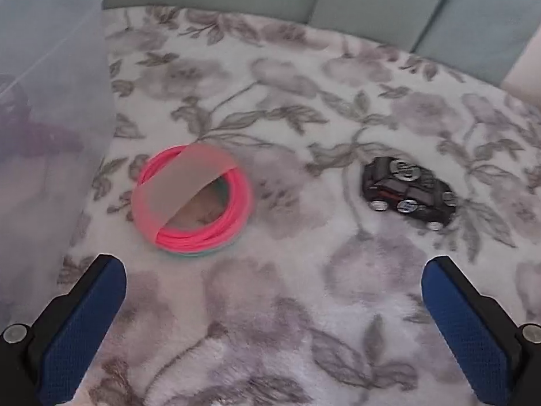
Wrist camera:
If the camera had to face away from the black toy car, which way would it rotate, right or left?
(A) left (B) right
(A) left
Suppose the purple hair clip was accidentally set down in the black toy car's spot. To return it, should it go left or right in this view?
(A) right (B) left
(B) left
In a horizontally flipped, selfie-style version of this photo, is the purple hair clip on the right or left?
(A) left (B) right
(B) right
A rangefinder aimed at the black toy car accidentally measured the purple hair clip instead. Is the resulting reading for the black toy car too high or too low?
(A) too high (B) too low
(B) too low
